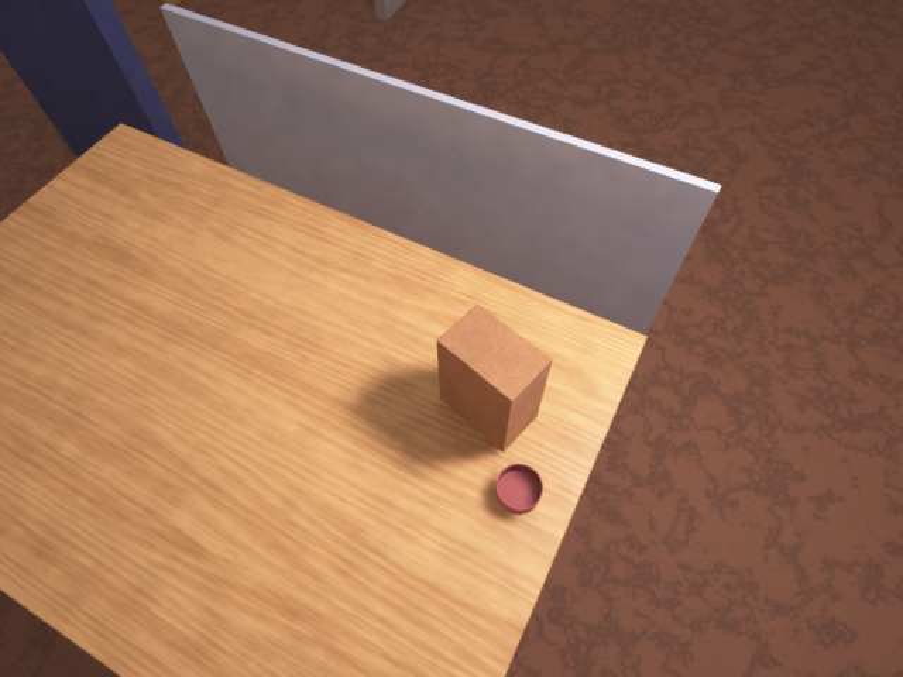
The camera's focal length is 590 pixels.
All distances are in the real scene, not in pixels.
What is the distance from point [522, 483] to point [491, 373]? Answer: Roughly 22.4 cm
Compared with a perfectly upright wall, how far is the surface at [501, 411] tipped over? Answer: Roughly 0°
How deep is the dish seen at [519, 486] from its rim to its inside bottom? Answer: Roughly 2.6 cm
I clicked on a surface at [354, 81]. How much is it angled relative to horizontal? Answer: Roughly 89°
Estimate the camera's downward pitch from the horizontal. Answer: Roughly 59°
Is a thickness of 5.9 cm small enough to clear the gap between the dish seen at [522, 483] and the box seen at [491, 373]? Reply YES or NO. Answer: NO
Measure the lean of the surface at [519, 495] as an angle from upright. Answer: Roughly 90°
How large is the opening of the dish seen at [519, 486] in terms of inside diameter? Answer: Roughly 6.9 cm
